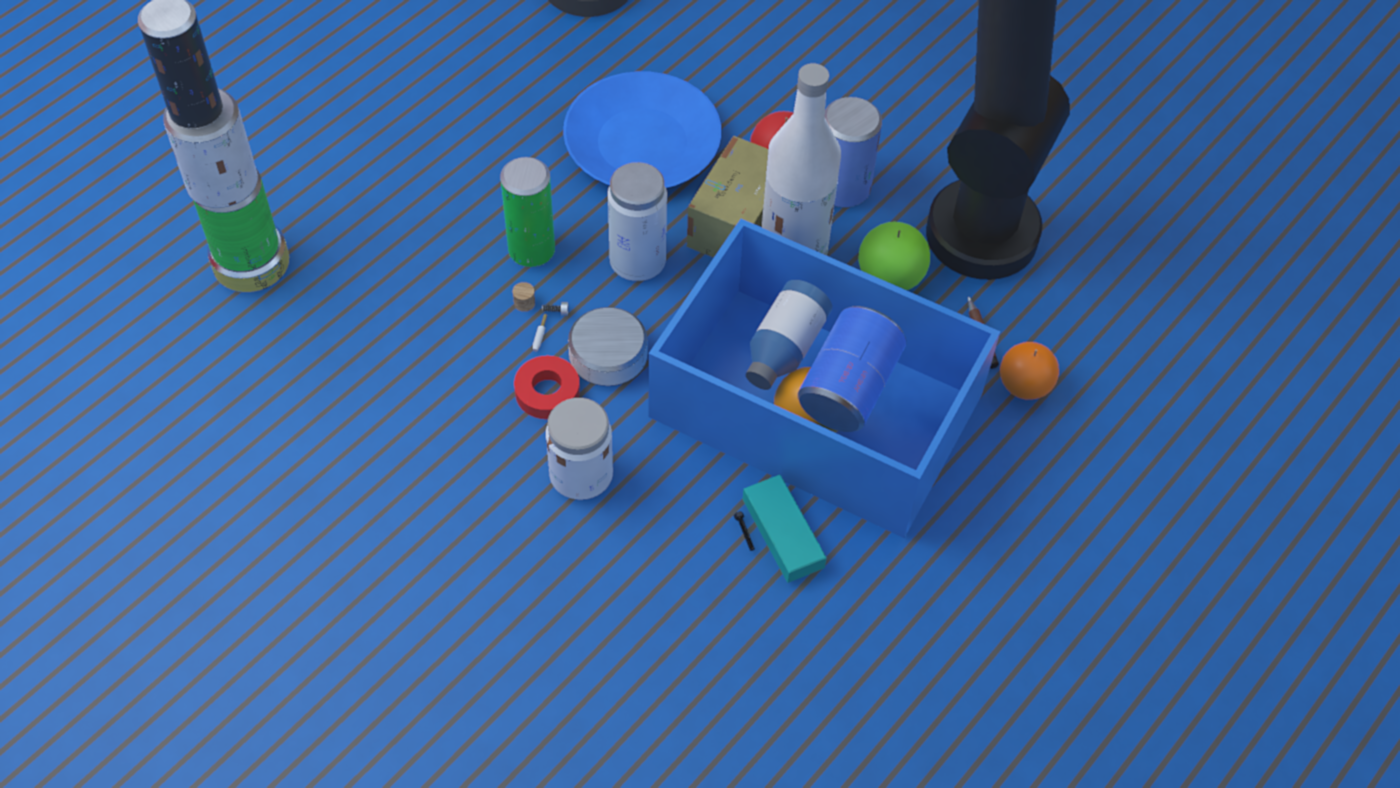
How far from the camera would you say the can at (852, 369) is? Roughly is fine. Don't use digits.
One hundred seventy-one centimetres

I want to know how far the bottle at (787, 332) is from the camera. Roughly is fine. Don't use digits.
One hundred seventy-eight centimetres

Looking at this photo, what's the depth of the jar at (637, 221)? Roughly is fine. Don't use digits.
One hundred eighty-five centimetres

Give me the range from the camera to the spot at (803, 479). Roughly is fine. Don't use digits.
One hundred seventy-nine centimetres

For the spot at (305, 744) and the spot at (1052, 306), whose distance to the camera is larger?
The spot at (1052, 306)

